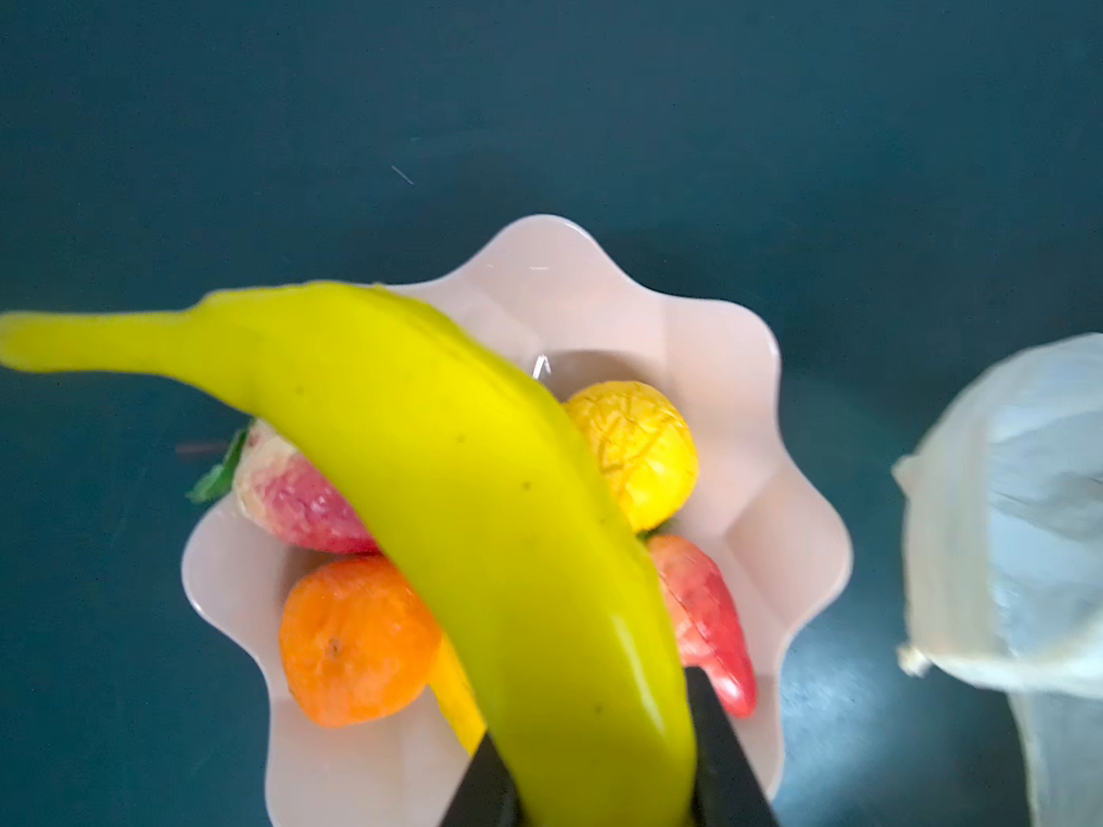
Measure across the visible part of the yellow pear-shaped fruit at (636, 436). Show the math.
Actual size ≈ 5.8 cm
Opposite edges: (606, 382), (677, 509)
Apparent size = sqrt((677 - 606)^2 + (509 - 382)^2) = 145 px
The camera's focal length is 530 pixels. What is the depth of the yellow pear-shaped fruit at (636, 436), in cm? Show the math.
Depth = focal length * actual size / apparent size = 530 * 5.8 / 145 = 21.2 cm
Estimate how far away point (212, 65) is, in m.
0.262
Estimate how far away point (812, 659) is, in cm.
28.8
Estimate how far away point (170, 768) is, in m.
0.244
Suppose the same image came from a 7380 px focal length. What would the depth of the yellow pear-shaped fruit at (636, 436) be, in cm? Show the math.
Depth = focal length * actual size / apparent size = 7380 * 5.8 / 145 = 295.2 cm
